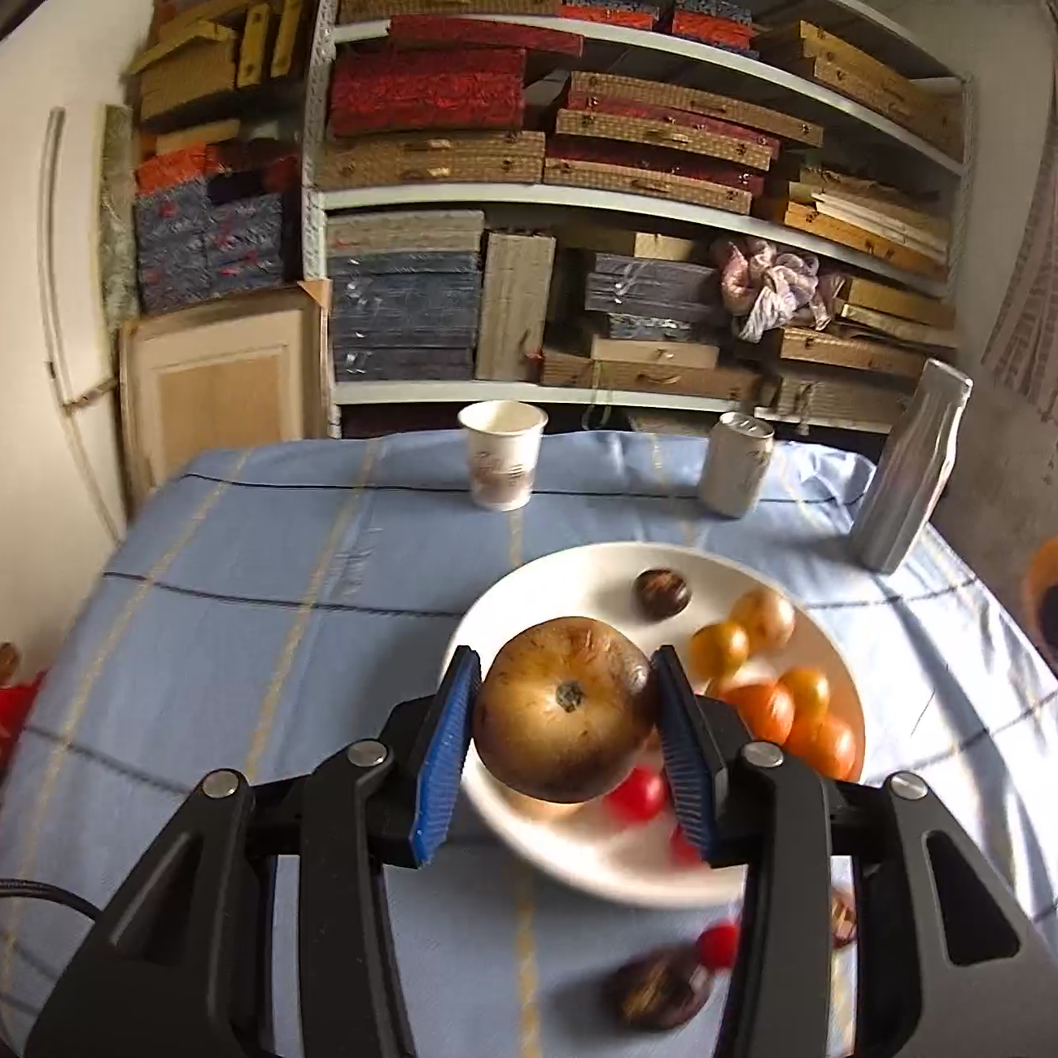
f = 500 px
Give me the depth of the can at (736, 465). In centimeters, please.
Roughly 44.7cm.
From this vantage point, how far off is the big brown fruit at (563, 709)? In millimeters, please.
Roughly 101mm.
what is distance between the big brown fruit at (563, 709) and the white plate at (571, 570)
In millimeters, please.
Roughly 251mm.
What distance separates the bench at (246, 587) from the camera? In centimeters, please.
Roughly 33.8cm.
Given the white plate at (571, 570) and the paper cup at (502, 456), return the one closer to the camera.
The white plate.
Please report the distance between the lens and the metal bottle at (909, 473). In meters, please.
Roughly 0.379m.
